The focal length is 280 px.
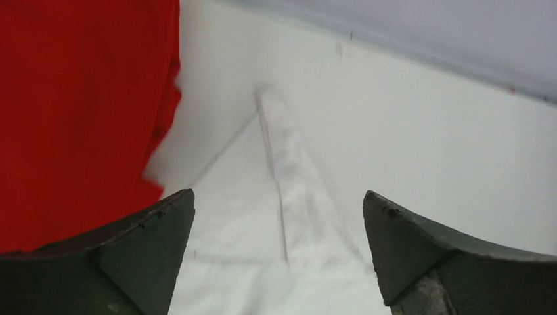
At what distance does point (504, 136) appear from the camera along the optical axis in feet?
1.070

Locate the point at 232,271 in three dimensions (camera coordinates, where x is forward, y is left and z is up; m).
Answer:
(0.246, 0.042, -0.097)

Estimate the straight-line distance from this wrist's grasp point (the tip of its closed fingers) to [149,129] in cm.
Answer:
11.6

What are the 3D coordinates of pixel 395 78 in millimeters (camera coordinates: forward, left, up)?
(293, -121, 86)

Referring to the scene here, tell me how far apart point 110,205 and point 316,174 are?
17.2 cm

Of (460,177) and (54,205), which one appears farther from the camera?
(460,177)

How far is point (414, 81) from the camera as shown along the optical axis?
299 millimetres

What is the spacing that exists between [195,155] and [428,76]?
257 mm

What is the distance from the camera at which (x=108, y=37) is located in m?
0.205

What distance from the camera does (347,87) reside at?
0.916ft

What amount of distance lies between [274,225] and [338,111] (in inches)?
4.94

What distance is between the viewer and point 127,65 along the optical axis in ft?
0.677

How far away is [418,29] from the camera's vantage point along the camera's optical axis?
0.897 feet

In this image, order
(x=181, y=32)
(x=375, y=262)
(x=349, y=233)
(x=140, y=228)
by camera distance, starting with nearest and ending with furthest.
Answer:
(x=140, y=228) → (x=375, y=262) → (x=181, y=32) → (x=349, y=233)

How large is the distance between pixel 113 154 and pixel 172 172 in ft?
0.154

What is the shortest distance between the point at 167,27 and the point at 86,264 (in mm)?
202

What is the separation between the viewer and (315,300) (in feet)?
0.864

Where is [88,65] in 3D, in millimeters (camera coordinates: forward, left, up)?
(201, 138, 68)

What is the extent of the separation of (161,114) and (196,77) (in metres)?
0.048

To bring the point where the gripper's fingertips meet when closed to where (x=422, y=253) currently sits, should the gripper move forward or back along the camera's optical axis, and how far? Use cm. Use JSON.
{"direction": "back", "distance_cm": 6.3}

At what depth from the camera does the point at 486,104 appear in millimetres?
321

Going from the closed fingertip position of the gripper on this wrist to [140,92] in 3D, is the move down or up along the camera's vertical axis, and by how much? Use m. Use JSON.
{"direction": "up", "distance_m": 0.070}

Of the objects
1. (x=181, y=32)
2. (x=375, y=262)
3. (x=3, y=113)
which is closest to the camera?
(x=375, y=262)

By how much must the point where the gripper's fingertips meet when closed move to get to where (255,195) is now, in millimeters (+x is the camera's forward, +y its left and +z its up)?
(105, 19, -12)

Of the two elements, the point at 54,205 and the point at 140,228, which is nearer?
the point at 140,228

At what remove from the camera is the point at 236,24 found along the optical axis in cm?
25.5

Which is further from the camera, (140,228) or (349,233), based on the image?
(349,233)
